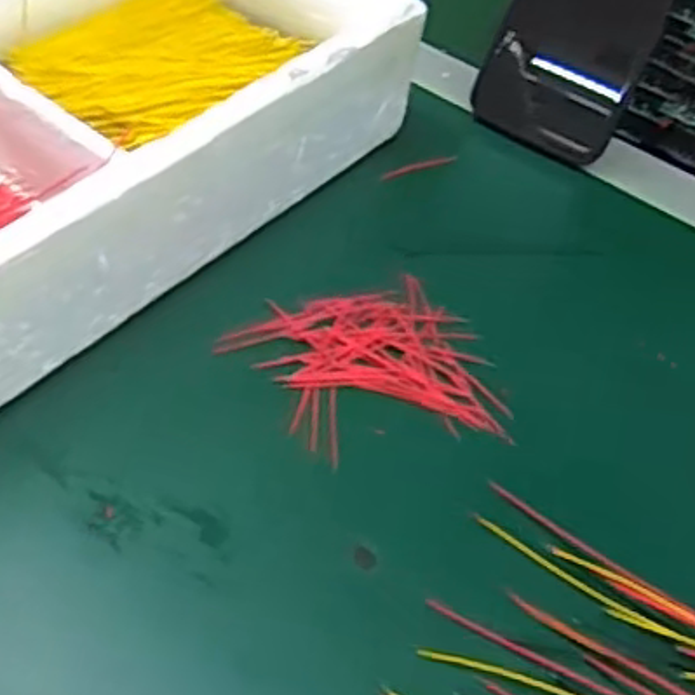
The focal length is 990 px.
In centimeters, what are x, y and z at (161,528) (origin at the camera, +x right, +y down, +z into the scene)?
(-6.9, 6.7, 36.5)

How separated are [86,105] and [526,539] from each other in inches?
10.59

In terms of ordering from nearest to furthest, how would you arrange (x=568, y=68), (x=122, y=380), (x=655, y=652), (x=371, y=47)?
(x=655, y=652) → (x=122, y=380) → (x=371, y=47) → (x=568, y=68)

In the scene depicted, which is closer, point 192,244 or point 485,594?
point 485,594

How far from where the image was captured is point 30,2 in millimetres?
471

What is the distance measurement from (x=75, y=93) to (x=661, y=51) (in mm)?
306

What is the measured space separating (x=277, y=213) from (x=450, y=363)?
0.380 ft

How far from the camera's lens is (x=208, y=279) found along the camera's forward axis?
44.6 cm

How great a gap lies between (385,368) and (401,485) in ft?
0.184

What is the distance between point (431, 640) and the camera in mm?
353

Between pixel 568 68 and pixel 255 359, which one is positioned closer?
pixel 255 359

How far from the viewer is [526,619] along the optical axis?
36.0 cm

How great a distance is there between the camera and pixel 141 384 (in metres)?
0.406

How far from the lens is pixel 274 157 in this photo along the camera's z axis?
44.6 cm

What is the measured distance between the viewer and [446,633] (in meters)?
0.356

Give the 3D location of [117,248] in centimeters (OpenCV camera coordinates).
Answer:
(-9.2, -4.0, 38.8)

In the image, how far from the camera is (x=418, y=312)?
0.449m

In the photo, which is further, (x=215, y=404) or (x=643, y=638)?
(x=215, y=404)

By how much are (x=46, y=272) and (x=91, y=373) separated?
0.059 m

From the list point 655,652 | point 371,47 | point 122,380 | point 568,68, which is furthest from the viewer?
point 568,68

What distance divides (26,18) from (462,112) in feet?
0.792

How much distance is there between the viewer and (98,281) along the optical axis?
0.388 m

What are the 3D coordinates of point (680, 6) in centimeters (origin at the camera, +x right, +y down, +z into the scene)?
(17.2, -17.7, 51.6)
